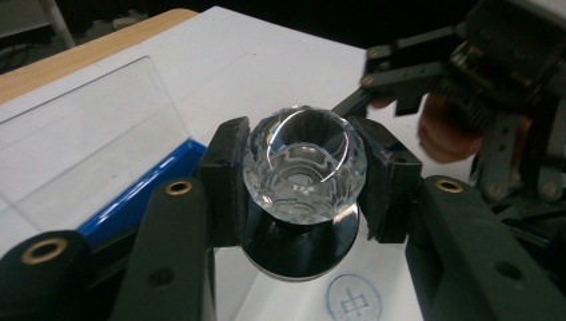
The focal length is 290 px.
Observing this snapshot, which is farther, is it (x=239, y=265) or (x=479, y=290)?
(x=239, y=265)

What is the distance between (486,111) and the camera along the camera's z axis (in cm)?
16.7

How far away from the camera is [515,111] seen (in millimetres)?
160

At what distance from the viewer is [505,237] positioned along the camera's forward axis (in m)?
0.060

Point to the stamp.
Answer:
[303, 166]

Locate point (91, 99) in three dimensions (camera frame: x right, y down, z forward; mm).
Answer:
(-141, -45, 211)

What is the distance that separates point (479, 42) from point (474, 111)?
3.9 cm

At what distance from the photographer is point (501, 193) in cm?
14.3

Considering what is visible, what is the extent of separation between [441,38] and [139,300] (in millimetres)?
211

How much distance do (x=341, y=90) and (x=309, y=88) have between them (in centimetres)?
4.5

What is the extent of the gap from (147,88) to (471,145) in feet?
0.838

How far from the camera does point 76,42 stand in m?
1.723

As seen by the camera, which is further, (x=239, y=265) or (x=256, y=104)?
(x=256, y=104)

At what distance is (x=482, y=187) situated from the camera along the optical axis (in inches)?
5.77

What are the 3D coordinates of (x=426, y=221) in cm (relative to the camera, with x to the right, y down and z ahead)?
(3.7, 1.6, 7.4)

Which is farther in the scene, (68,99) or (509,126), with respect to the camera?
(68,99)

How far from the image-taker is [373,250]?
0.777 feet

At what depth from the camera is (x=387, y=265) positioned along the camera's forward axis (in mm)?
229
